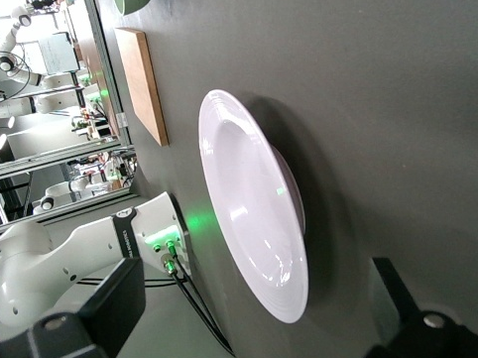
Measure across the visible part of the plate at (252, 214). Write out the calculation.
Real size ≈ 19.7 cm
Edge pixels: (220, 89), (297, 320)
Size in pixels = √((297 − 220)² + (320 − 89)²) = 243 px
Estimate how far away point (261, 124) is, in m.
0.35
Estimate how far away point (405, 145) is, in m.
0.20
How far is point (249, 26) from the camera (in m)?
0.32
